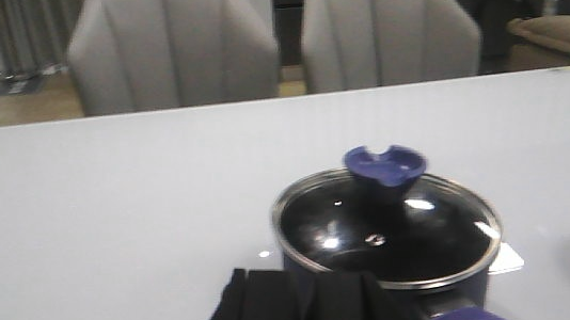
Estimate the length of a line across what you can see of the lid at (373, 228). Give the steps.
Physical size ≈ 16.6 cm
Edge pixels: (274, 222), (499, 237)
Apparent size = √((499 − 274)² + (237 − 222)²) = 225 px
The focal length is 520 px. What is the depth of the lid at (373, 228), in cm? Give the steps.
Distance from the camera = focal length × physical size / apparent size = 520 × 16.6 / 225 = 38.4 cm
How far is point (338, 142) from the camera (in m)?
0.744
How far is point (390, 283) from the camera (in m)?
0.330
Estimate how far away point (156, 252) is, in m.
0.515
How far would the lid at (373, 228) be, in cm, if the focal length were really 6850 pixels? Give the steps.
Distance from the camera = focal length × physical size / apparent size = 6850 × 16.6 / 225 = 505.4 cm
